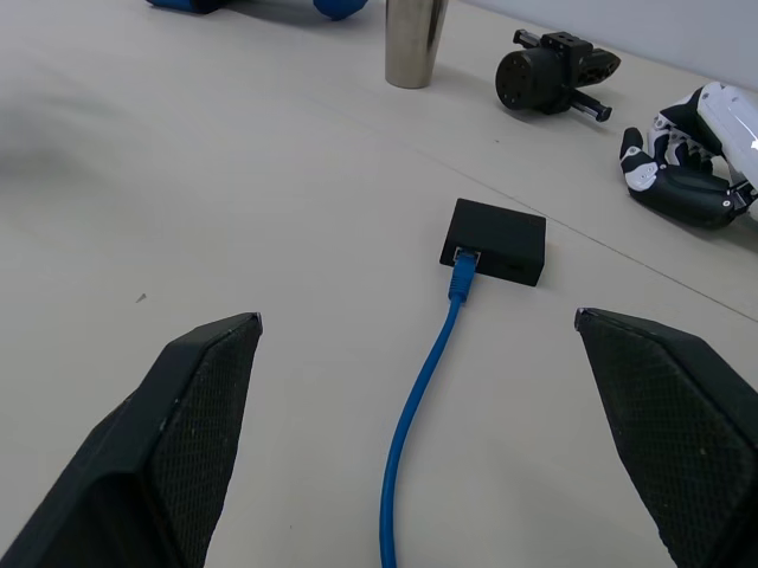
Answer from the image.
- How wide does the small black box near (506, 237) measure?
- 5.4 centimetres
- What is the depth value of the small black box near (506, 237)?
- 26.9 centimetres
